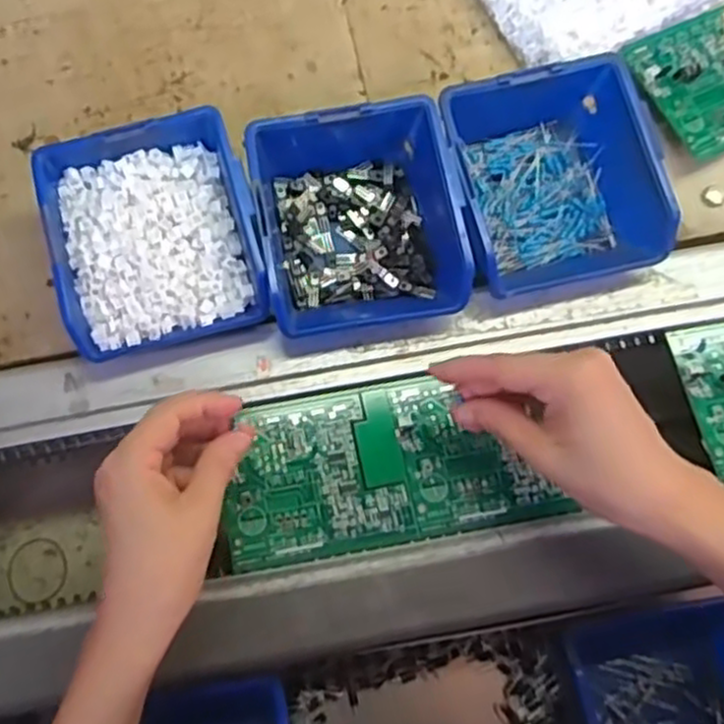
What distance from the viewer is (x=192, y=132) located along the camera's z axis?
0.454 metres

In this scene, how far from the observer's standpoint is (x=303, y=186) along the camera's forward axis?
19.19 inches

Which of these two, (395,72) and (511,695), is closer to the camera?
(511,695)

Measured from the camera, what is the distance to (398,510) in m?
0.449

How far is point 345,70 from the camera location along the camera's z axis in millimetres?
517

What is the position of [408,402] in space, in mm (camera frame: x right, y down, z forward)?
(28, 25, 468)

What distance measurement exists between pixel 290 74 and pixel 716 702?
483 millimetres

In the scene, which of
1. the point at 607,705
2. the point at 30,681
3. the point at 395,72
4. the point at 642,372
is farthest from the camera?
the point at 642,372

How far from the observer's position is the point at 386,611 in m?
0.425

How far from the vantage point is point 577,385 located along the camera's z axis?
364 millimetres

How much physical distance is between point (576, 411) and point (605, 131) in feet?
0.710

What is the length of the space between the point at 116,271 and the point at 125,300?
0.058 feet

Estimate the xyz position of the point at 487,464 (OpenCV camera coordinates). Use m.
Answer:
(0.075, 0.062, 0.460)

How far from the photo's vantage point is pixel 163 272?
434 mm

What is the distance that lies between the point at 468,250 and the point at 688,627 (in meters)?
0.267

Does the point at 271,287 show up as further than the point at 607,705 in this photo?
No

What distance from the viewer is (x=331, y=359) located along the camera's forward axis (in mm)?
460

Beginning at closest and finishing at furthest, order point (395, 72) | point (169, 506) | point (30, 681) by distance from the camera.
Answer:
1. point (169, 506)
2. point (30, 681)
3. point (395, 72)

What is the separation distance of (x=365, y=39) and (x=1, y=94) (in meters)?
0.260

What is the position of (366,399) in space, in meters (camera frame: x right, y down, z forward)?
(0.002, 0.023, 0.467)

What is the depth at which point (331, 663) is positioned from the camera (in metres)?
0.465

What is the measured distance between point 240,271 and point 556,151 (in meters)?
0.228
